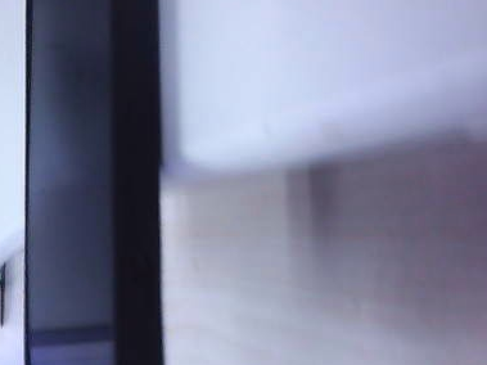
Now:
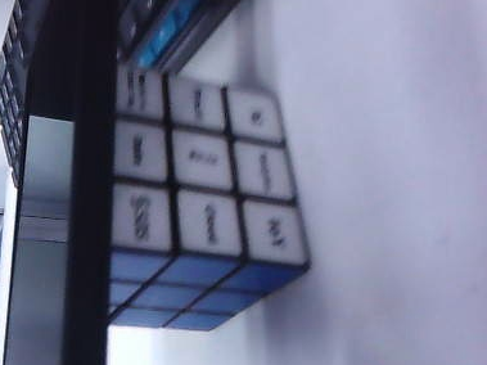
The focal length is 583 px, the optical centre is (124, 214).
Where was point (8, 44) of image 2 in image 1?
out of view
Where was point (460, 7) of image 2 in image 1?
out of view
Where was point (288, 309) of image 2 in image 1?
out of view
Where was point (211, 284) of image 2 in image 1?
out of view
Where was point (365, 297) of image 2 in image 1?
out of view
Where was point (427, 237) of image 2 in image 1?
out of view
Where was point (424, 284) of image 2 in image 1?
out of view
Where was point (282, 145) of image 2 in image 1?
out of view
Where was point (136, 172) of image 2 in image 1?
out of view
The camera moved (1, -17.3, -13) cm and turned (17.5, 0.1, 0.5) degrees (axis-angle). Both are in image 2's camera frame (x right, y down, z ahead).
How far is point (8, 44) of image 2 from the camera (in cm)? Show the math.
In image 1: out of view, so can't triangulate
Depth by eye ≈ 43.5 cm
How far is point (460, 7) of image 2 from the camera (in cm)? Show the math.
In image 1: out of view, so can't triangulate
Depth by eye ≈ 12.2 cm
